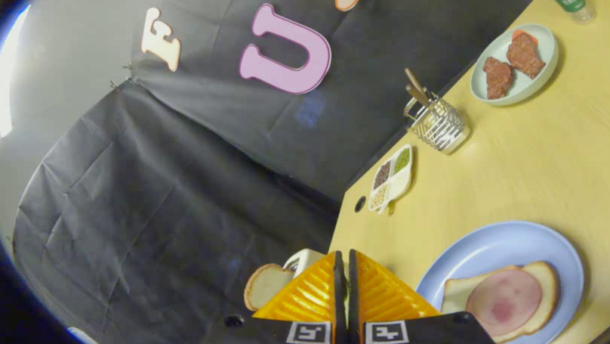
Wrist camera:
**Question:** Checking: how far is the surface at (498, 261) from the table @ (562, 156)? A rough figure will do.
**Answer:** Best guess: 157 mm.

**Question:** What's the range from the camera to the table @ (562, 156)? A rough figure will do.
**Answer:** That's 163 mm.

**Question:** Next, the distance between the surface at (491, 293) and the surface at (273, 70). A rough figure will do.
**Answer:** Around 873 mm.

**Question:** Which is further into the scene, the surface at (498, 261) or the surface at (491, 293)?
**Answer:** The surface at (498, 261) is the more distant one.

